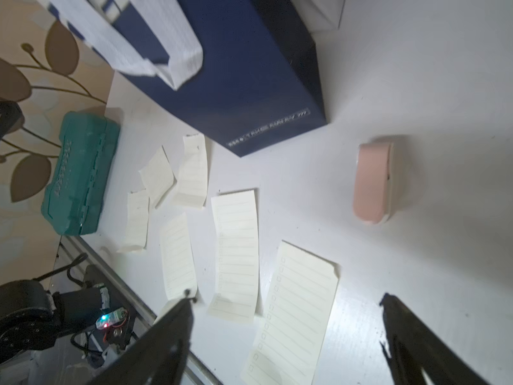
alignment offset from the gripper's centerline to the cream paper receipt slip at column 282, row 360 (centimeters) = left: 0.3 and down: 15.9
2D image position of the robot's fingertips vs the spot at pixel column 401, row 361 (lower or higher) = higher
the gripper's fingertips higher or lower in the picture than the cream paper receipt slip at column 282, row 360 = higher
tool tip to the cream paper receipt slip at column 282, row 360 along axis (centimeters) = 6.2
